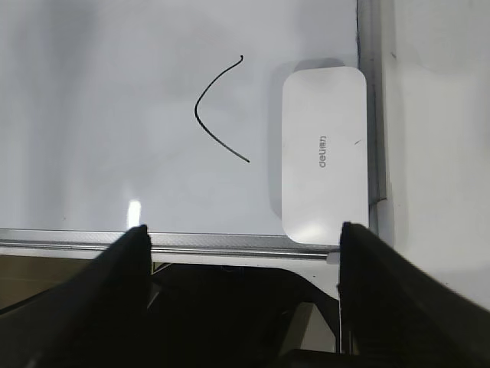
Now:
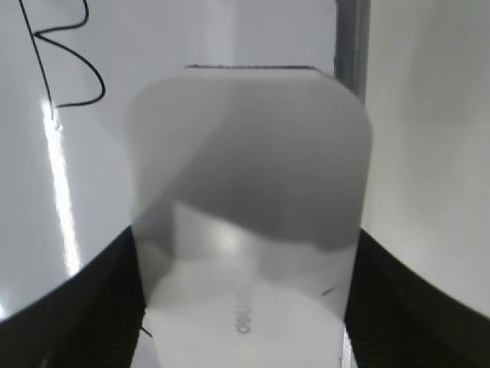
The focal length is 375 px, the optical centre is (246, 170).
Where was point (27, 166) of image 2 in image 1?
[144, 14]
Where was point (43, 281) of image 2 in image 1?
[137, 103]
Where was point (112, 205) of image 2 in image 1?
[195, 34]
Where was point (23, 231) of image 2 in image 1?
[131, 62]
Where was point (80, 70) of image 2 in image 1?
out of view
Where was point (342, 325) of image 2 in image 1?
moved
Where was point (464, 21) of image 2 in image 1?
out of view
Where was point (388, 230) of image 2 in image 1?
[409, 35]
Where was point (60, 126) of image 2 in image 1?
out of view
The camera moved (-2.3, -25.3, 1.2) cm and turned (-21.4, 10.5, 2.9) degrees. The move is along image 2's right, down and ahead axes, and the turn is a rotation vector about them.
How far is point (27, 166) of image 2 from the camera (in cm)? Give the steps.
Same point in image 1: (144, 14)
Lens distortion: small
Without the rotation = (144, 14) rotated by (21.4, -10.5, -2.9) degrees = (5, -208)
Shift in y = -208 − 166 = -374 px
Pixels from centre = -208 − 170 = -378 px
Depth = (focal length × move down − pixels from centre × move ahead) / shift = (375 × (-25.3) − (-378) × 1.2) / (-374) = (-9487.5 − (-453.6)) / (-374) = -9033.9 / (-374) = 24.2 cm
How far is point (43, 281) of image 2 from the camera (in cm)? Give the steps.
Same point in image 1: (137, 103)
Lens distortion: small
Without the rotation = (137, 103) rotated by (21.4, -10.5, -2.9) degrees = (23, -64)
Shift in y = -64 − 281 = -345 px
Pixels from centre = -64 − 170 = -234 px
Depth = (focal length × move down − pixels from centre × move ahead) / shift = (375 × (-25.3) − (-234) × 1.2) / (-345) = (-9487.5 − (-280.8)) / (-345) = -9206.7 / (-345) = 26.7 cm
